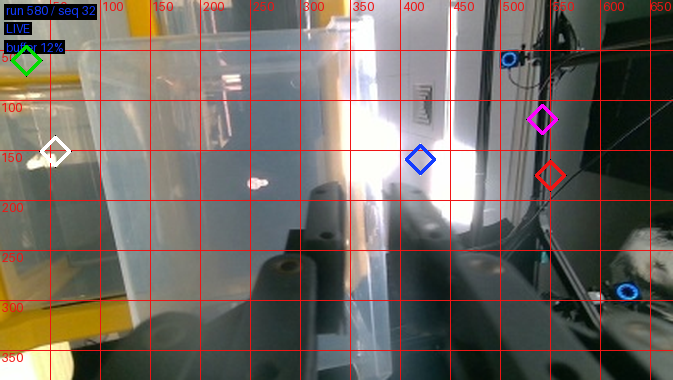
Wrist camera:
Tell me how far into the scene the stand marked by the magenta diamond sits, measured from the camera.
The camera is 1.25 m from the stand marked by the magenta diamond.
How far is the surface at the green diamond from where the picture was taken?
I'd say 0.17 m.
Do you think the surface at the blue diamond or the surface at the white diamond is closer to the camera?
The surface at the white diamond sits closer.
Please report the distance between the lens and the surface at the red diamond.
It's 1.35 m away.
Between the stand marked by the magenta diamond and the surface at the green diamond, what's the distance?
About 1.41 m, straight-line.
